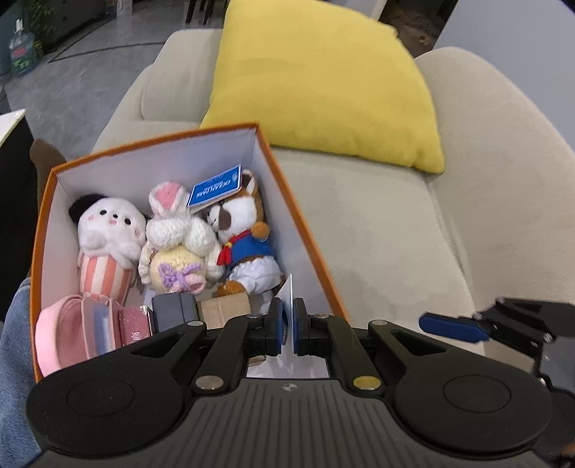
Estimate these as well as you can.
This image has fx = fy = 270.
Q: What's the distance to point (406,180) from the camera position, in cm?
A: That's 44.1 centimeters.
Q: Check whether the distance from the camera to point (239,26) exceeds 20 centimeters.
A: Yep.
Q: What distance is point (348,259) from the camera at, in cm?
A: I'd say 30.9 centimeters.
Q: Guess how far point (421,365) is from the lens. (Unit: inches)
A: Its depth is about 2.4 inches.
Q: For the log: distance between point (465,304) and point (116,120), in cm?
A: Around 69.1 centimeters.
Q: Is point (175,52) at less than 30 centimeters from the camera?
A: Nope.
